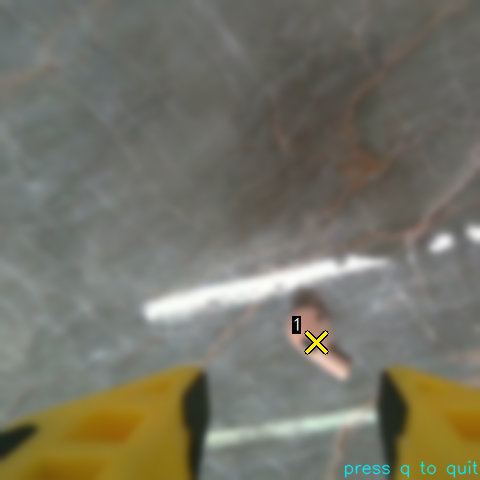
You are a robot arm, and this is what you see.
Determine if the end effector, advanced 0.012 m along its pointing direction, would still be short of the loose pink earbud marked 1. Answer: Yes.
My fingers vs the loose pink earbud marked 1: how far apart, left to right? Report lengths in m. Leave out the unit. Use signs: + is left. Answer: -0.007
